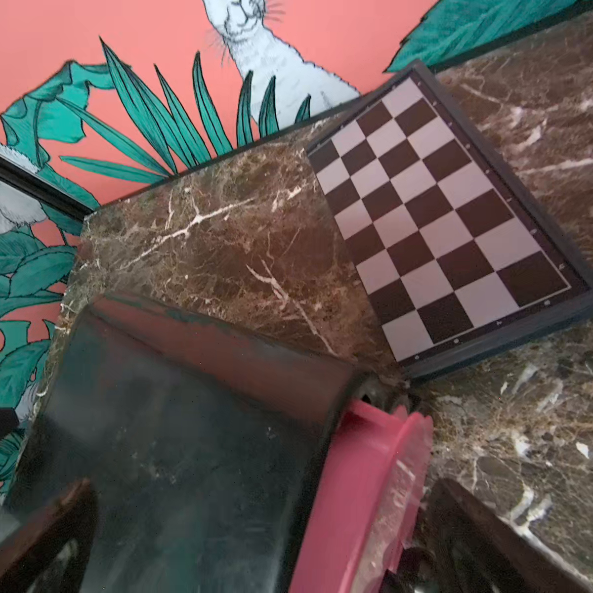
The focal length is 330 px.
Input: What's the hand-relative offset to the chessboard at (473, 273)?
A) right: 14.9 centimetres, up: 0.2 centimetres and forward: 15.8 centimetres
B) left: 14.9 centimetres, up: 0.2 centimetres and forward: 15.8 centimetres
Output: A
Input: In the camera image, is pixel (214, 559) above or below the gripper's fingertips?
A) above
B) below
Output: B
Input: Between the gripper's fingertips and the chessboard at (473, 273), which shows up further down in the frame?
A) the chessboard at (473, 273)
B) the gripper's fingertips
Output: B
